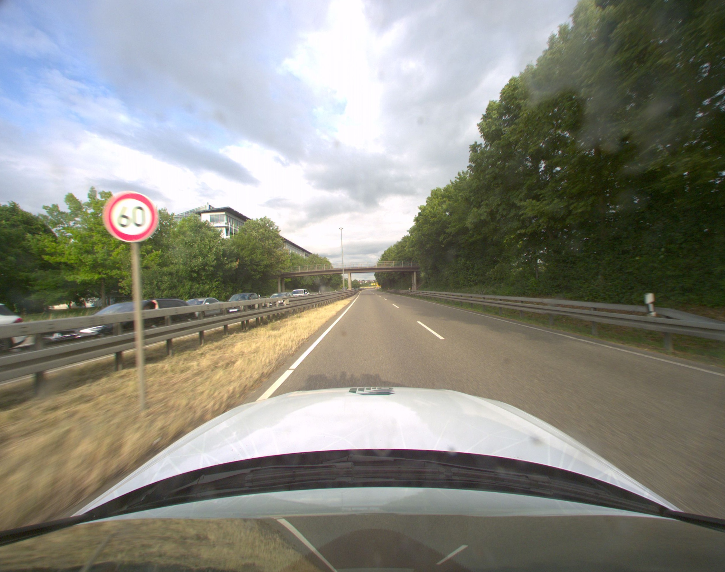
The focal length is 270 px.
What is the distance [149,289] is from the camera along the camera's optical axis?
2515 centimetres

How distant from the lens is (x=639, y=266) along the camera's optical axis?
10560 millimetres

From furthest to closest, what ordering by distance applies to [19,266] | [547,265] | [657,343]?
[19,266] > [547,265] > [657,343]

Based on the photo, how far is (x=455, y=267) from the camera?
105 feet

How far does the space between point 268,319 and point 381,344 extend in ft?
27.6

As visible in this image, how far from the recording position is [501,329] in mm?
9189

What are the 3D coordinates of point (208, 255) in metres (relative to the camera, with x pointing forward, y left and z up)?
(31.42, 18.46, 3.36)

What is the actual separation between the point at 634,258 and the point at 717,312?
448 cm

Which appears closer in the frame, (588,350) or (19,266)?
(588,350)

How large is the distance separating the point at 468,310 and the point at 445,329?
727 centimetres

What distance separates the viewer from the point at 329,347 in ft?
22.9

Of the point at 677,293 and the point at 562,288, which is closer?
the point at 677,293

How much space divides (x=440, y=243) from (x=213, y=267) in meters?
28.8

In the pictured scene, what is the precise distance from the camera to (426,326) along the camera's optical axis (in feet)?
33.7

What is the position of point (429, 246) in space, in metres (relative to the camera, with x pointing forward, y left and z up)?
(33.40, -7.58, 4.65)

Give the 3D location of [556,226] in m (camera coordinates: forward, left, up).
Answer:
(13.23, -9.21, 2.80)

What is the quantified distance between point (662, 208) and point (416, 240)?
2910 centimetres

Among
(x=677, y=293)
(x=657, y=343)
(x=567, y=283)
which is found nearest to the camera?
(x=657, y=343)

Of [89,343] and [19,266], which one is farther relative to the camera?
[19,266]

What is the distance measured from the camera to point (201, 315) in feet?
27.4

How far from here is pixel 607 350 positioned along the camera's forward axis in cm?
599

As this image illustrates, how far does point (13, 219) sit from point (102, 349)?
44.7 meters

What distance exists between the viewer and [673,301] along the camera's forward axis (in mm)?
9421
